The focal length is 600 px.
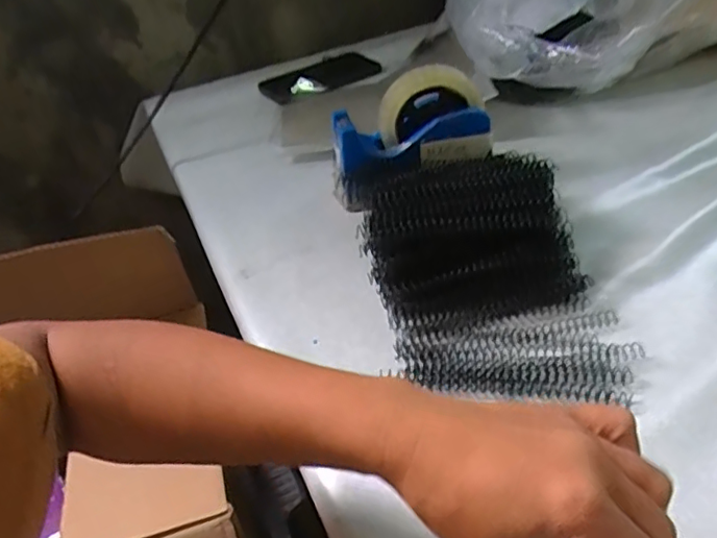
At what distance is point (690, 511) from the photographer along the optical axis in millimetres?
344

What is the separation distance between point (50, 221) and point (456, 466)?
3.276 ft

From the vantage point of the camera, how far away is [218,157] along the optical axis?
0.72m

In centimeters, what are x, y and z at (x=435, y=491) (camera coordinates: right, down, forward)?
(3.1, 9.1, 24.3)

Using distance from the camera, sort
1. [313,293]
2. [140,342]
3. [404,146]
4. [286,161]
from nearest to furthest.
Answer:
[140,342]
[313,293]
[404,146]
[286,161]

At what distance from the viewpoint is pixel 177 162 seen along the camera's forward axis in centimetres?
72.8

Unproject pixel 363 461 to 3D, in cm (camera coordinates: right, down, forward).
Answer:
(0.2, 8.2, 25.4)

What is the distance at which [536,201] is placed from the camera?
48.4cm

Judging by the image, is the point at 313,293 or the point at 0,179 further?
the point at 0,179

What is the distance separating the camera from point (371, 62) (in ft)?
2.98

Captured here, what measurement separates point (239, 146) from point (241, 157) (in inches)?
0.80

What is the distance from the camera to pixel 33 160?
94.7 cm

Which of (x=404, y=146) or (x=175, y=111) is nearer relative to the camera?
(x=404, y=146)

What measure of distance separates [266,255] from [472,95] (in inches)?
9.97

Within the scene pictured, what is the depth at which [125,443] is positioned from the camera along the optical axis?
1.017 ft

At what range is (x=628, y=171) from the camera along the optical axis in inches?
24.29

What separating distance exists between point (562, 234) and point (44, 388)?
380mm

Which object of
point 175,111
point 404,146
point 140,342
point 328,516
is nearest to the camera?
point 140,342

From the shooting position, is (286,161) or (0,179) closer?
(286,161)

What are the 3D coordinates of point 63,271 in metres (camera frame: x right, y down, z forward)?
(-0.302, 0.003, 0.610)

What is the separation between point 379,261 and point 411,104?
0.19 metres

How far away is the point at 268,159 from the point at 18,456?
496 mm

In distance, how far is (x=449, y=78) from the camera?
57.0 cm
